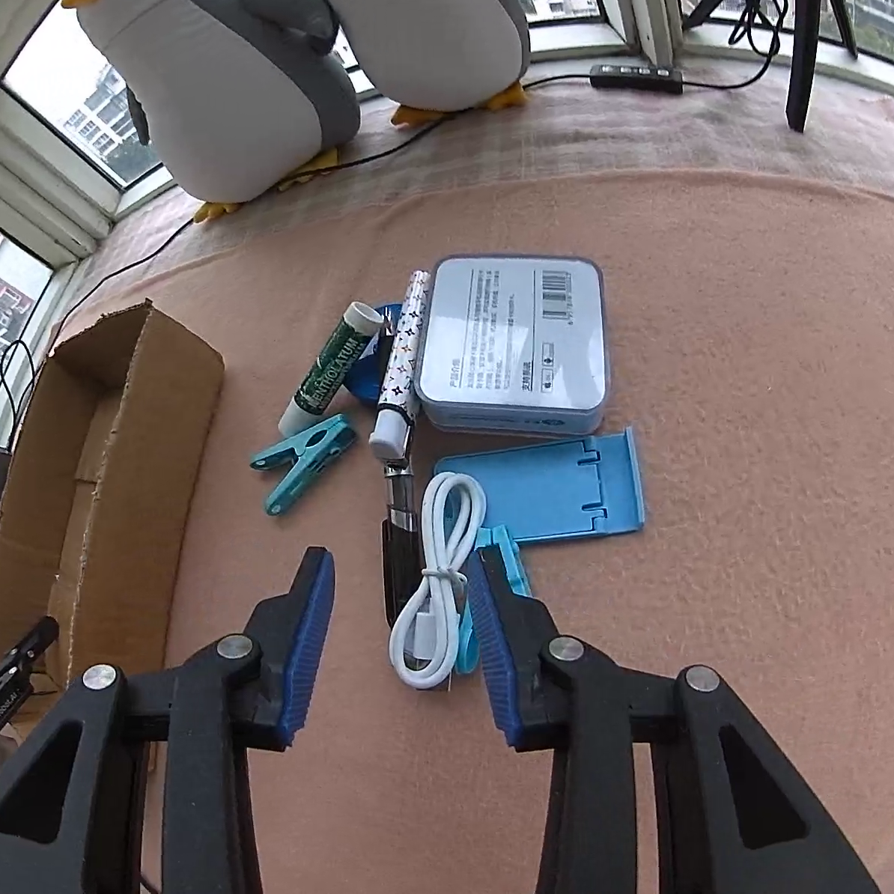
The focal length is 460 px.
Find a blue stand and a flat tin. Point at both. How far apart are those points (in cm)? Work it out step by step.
Blue stand: at (547, 494), depth ≈ 16.0 cm
Flat tin: at (515, 344), depth ≈ 15.9 cm
Offset in the image plane ≈ 5.5 cm
Depth offset = 16.0 − 15.9 = 0.1 cm
Straight-line distance = √(offset in the image plane² + depth offset²) = √(5.5² + 0.1²) = 5.5 cm
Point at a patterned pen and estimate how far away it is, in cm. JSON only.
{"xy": [401, 371], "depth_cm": 16.3}
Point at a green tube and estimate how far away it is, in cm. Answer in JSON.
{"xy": [328, 368], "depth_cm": 19.4}
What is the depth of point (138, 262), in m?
0.40
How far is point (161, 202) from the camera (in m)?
0.47
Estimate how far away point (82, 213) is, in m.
0.48
